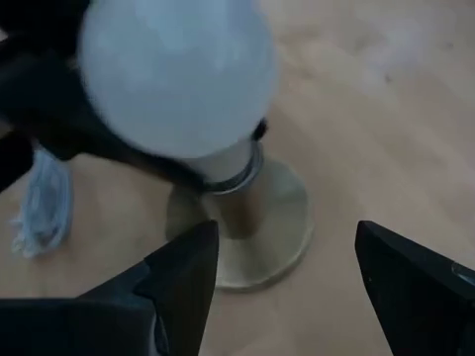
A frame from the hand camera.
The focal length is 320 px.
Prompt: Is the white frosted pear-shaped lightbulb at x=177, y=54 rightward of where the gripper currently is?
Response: no

